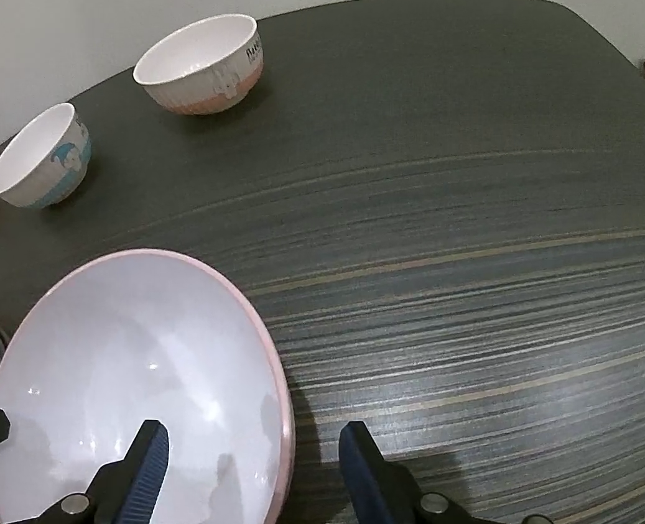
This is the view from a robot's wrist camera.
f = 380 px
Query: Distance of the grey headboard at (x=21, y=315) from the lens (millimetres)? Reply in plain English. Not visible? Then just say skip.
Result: skip
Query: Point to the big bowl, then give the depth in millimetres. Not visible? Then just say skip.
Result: (x=155, y=381), 162mm
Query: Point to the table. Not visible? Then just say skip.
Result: (x=503, y=294)
